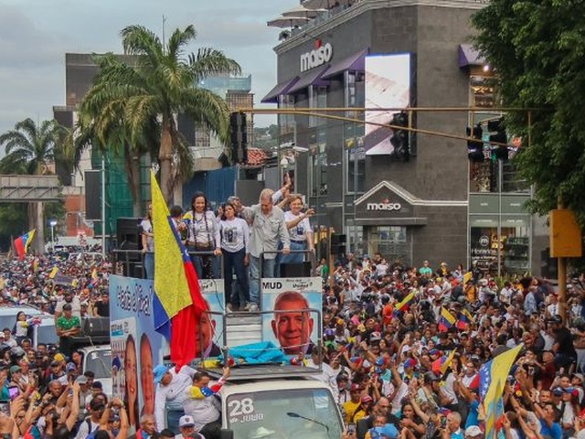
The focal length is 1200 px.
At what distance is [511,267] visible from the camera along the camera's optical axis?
44.5m

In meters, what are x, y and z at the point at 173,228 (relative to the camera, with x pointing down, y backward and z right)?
(0.09, -12.37, -1.23)

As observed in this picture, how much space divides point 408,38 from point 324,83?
19.4ft

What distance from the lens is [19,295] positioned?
37380 millimetres

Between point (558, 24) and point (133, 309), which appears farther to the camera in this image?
point (558, 24)

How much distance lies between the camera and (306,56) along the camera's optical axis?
52.4 m

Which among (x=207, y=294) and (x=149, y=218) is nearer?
(x=207, y=294)

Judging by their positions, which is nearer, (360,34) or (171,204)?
(171,204)

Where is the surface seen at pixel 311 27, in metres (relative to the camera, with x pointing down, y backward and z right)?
(-8.25, -51.83, 0.80)

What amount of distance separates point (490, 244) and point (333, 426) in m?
35.4

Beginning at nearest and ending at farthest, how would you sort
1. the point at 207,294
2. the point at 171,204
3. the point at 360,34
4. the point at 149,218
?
the point at 207,294 → the point at 149,218 → the point at 171,204 → the point at 360,34

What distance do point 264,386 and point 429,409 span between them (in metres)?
3.95

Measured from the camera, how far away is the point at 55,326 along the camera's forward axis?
74.0 ft

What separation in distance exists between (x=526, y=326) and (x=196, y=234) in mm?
8706

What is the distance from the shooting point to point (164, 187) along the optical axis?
1500 inches

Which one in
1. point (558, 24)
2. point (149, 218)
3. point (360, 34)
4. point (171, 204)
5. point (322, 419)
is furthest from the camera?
point (360, 34)

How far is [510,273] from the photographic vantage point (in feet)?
144

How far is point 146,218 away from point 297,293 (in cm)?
390

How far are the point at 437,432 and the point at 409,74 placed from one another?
32331 mm

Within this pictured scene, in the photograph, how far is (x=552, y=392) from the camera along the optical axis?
14.1m

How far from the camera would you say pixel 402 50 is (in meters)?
44.9

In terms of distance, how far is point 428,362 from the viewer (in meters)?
17.2

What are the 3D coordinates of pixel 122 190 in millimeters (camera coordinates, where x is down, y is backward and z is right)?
(-1857, -76905, -10921)
